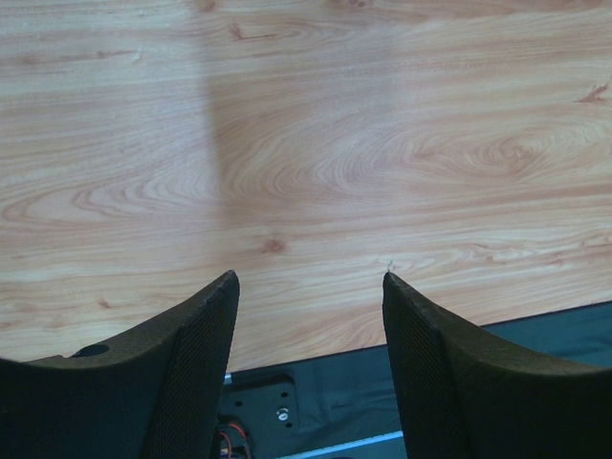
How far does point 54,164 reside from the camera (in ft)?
0.739

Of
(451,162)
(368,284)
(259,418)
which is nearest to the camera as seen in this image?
(451,162)

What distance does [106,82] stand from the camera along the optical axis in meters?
0.212

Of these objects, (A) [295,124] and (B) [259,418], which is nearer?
(A) [295,124]

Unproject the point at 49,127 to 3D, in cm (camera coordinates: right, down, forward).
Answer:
(-15.5, -6.1, 21.6)

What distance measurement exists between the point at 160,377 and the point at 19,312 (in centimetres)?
26.1

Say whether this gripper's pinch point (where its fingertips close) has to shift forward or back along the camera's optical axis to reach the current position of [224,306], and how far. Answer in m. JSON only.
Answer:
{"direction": "back", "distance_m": 0.026}

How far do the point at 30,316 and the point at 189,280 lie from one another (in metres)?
0.115

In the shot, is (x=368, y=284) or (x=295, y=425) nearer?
(x=368, y=284)

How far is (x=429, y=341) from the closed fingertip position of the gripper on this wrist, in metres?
0.068

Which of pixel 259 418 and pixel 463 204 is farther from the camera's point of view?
pixel 259 418

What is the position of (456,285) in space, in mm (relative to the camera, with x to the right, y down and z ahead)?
(126, 47, 326)

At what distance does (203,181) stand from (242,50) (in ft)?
0.277

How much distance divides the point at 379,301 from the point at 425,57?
18.9cm

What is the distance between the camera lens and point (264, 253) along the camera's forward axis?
0.911 feet

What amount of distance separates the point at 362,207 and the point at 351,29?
4.62 inches

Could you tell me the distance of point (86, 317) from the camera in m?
0.273

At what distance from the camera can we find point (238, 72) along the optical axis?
223 mm

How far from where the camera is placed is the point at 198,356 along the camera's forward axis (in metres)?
0.096

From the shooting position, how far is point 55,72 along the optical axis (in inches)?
8.09

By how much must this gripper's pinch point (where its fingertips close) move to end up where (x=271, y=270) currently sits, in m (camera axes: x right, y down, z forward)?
(-0.030, 0.008, 0.136)

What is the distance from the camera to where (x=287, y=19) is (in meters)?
0.216

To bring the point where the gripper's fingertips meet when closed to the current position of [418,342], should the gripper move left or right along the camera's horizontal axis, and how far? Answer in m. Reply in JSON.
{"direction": "right", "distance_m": 0.029}

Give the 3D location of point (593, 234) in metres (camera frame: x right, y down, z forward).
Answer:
(0.252, 0.002, 0.330)

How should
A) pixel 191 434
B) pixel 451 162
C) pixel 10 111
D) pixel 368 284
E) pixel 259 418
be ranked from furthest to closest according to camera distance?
pixel 259 418 > pixel 368 284 > pixel 451 162 > pixel 10 111 > pixel 191 434

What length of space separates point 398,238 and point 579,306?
223mm

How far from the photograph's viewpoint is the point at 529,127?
0.274 meters
